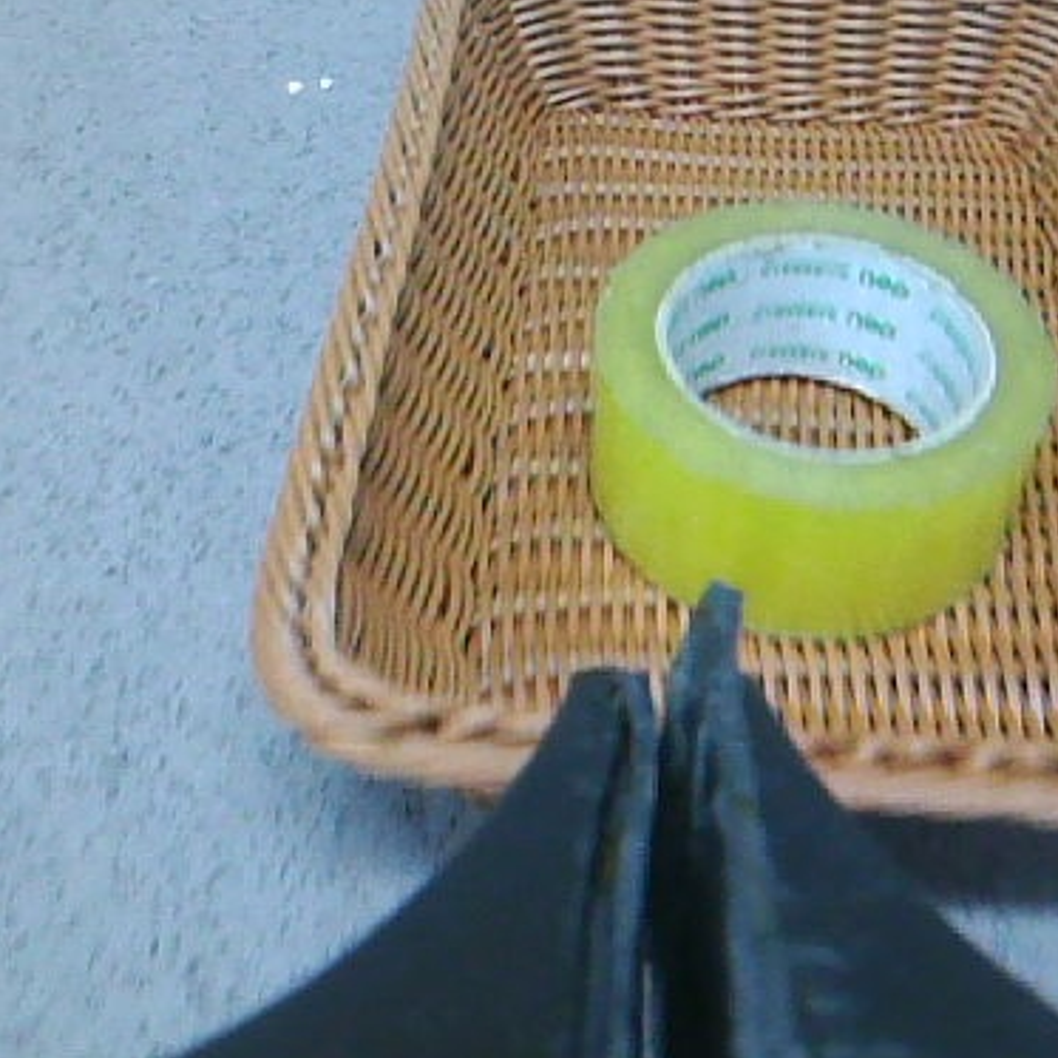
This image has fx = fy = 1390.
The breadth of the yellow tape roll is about 10.3 cm.
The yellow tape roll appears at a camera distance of 30.1 cm.
